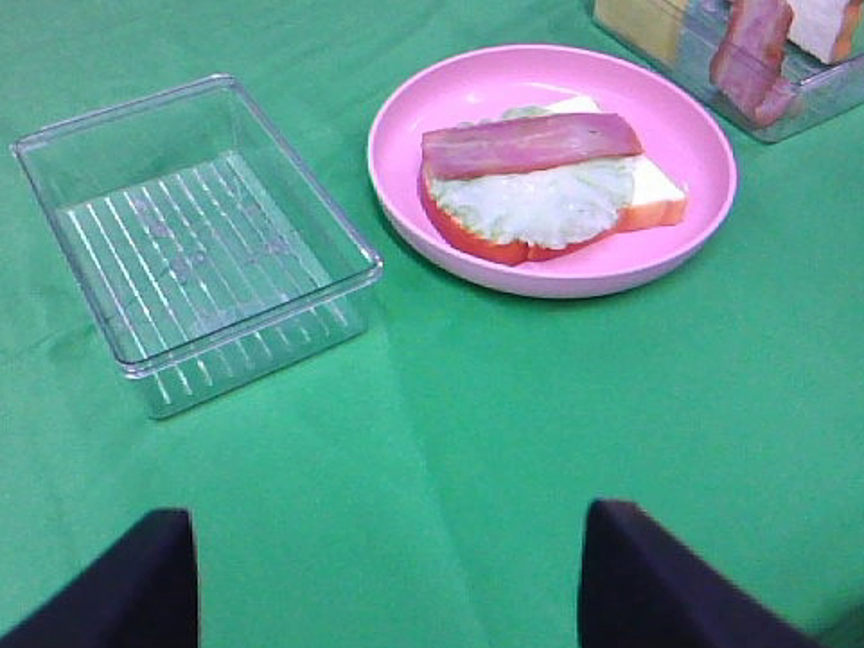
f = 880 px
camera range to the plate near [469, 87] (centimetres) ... 57.5
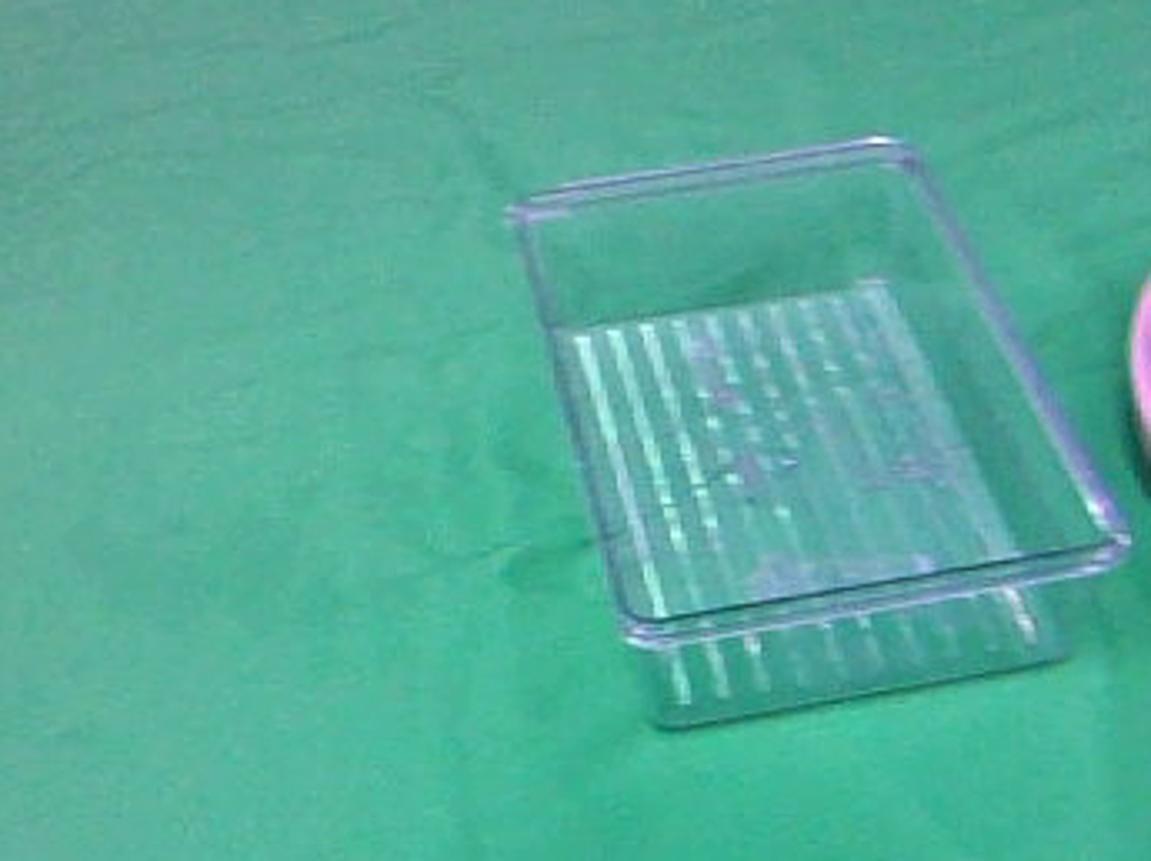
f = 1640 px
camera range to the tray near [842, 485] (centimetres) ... 50.1
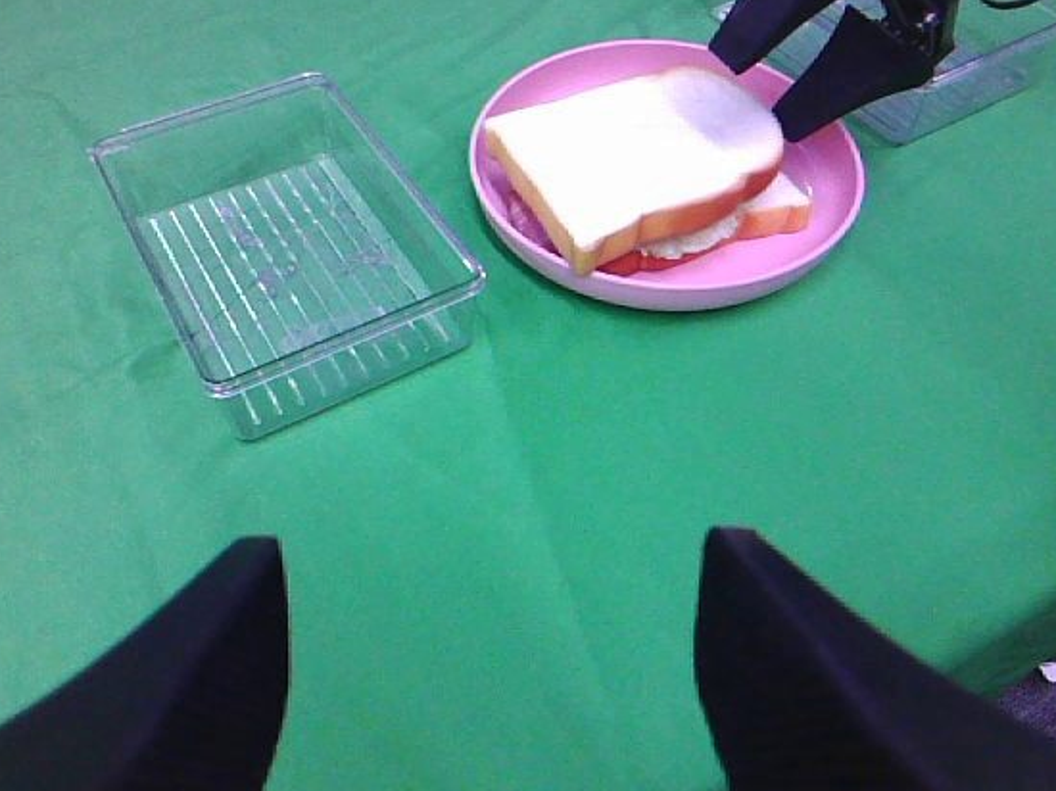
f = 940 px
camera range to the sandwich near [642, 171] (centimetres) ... 48.1
